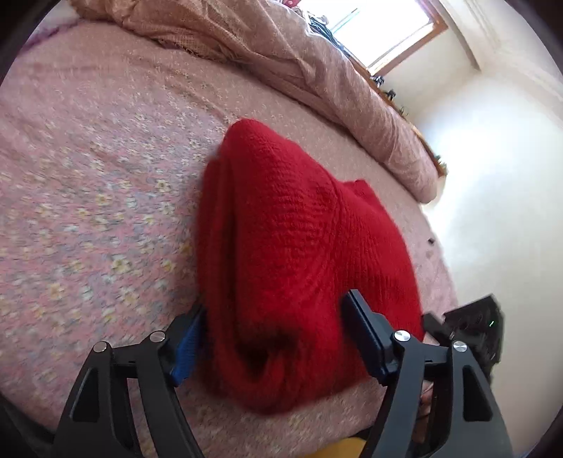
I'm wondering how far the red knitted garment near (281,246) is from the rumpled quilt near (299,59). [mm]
439 millimeters
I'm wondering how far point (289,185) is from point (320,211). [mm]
23 millimeters
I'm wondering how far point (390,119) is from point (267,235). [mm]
656 millimeters
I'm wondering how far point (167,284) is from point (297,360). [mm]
85 millimeters
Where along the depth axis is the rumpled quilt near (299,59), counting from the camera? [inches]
13.1 inches
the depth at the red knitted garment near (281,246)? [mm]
99 millimeters
